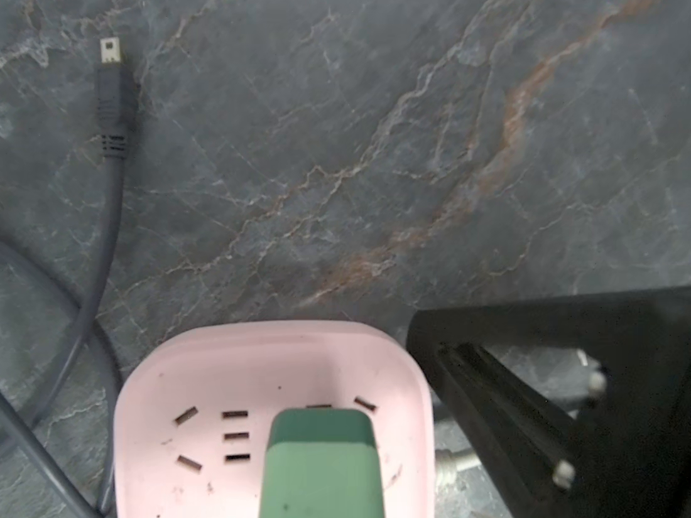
3D dist the spot at (x=445, y=282) to the spot at (x=143, y=205) (mm)	111
the spot at (x=65, y=363) to the spot at (x=190, y=264) dist (mm)	52
estimated depth of the spot at (x=65, y=363) (mm)	136
viewer distance to the spot at (x=552, y=242) (mm)	166
the spot at (x=143, y=205) distance from viewpoint (mm)	143
closest between the spot at (x=69, y=82) and the spot at (x=573, y=213)	spot at (x=69, y=82)
camera depth of the spot at (x=190, y=264) (mm)	146
3D distance between the spot at (x=573, y=213) and the spot at (x=552, y=242) (mm)	12
